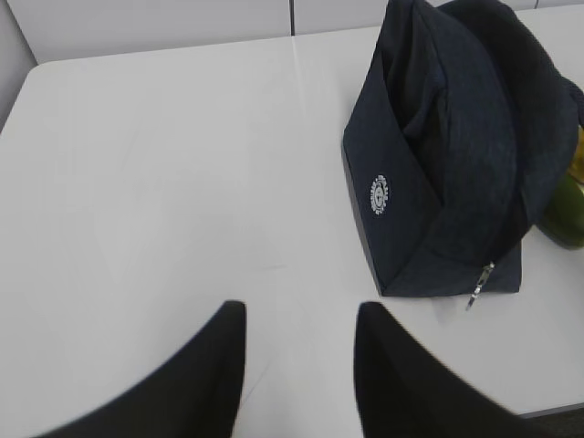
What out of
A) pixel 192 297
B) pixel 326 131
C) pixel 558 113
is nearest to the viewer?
pixel 558 113

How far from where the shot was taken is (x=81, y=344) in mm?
382

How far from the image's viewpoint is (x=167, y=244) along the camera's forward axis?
44.8 cm

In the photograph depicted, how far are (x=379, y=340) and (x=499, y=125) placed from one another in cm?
22.8

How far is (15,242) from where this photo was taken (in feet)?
1.50

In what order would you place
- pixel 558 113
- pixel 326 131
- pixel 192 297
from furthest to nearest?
pixel 326 131
pixel 192 297
pixel 558 113

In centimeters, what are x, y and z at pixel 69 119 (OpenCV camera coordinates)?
(-29.0, -11.1, 59.1)

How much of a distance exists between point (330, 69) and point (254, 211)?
27.5cm

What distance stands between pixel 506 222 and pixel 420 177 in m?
0.06

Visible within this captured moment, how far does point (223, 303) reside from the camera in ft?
1.31

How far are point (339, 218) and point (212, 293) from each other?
14.7cm

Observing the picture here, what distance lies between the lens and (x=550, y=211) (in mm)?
421

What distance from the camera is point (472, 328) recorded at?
0.37 meters

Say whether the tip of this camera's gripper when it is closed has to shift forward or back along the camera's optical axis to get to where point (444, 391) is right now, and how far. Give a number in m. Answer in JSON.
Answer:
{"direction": "back", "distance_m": 0.044}

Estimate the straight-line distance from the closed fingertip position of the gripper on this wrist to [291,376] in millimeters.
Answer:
256

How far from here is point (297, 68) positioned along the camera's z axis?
0.64m

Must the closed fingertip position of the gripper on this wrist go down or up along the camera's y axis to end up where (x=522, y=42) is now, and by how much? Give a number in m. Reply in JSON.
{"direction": "up", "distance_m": 0.143}

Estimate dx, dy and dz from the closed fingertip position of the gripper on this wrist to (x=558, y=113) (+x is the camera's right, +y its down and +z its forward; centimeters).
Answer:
(15.8, -9.0, 15.2)

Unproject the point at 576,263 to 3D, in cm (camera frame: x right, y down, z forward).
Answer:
(25.7, 5.4, 41.1)

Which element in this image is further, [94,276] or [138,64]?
[138,64]

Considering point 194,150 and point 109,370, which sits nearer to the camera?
point 109,370

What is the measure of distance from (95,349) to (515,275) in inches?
14.09

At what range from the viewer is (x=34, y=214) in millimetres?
482

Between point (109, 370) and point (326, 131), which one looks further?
point (326, 131)

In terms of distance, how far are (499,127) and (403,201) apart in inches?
3.55

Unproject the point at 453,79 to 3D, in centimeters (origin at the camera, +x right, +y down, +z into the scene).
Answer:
(10.0, -7.8, 28.2)

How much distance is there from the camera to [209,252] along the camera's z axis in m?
0.44
